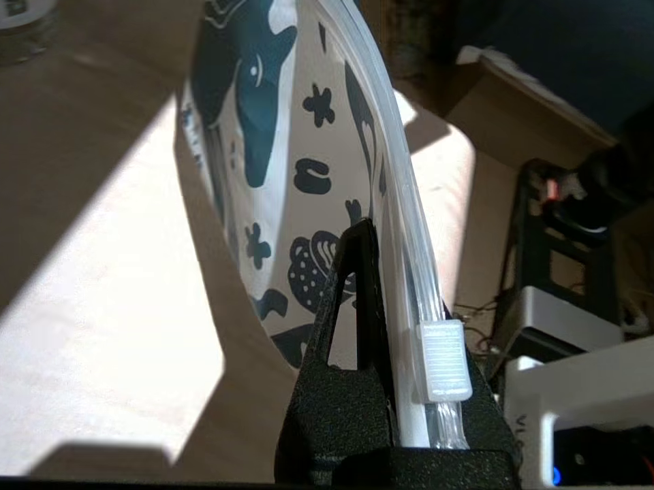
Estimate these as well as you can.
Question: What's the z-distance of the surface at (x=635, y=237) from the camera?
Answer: 165.8cm

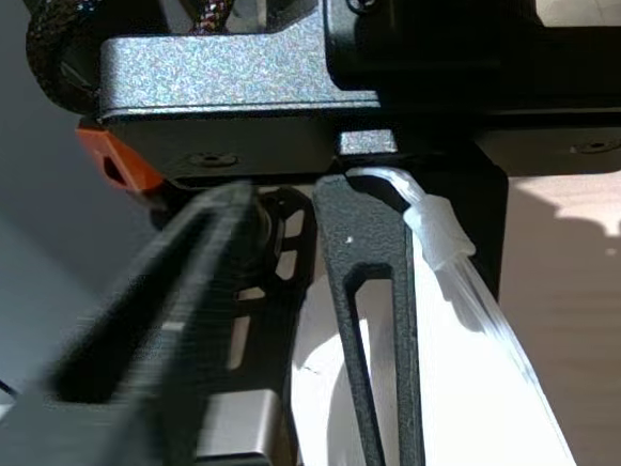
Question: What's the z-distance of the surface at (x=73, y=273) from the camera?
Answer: 116.8cm

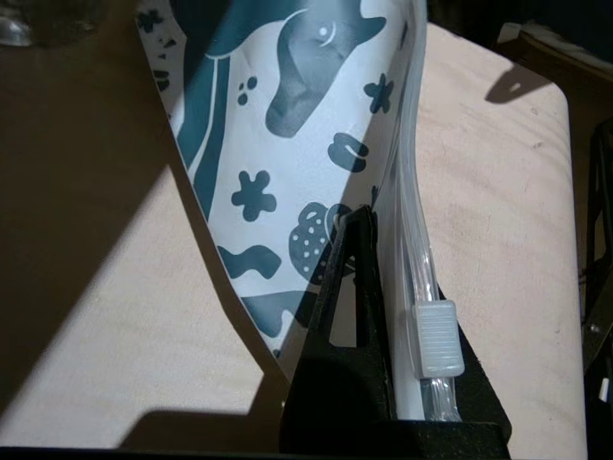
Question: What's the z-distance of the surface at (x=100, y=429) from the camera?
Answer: 11.9cm

